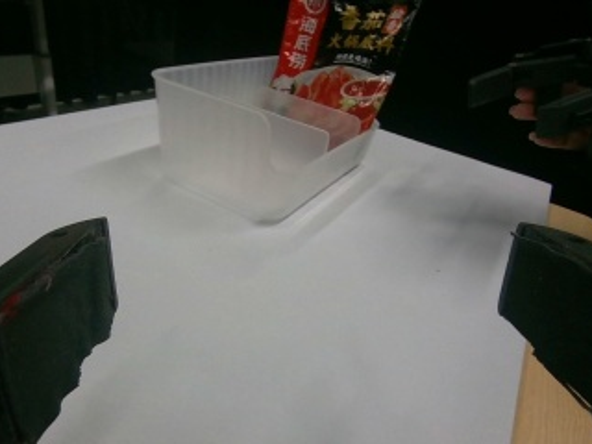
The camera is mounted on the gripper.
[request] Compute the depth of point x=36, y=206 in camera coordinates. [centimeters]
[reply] About 28.8 centimeters.
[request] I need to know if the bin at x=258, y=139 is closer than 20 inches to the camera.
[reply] Yes.
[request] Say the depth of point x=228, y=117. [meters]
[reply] About 0.290 meters.
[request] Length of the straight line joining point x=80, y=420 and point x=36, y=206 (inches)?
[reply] About 7.4 inches.
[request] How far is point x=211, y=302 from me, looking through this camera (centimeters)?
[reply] About 24.2 centimeters.
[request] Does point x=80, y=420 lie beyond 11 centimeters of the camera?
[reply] Yes.
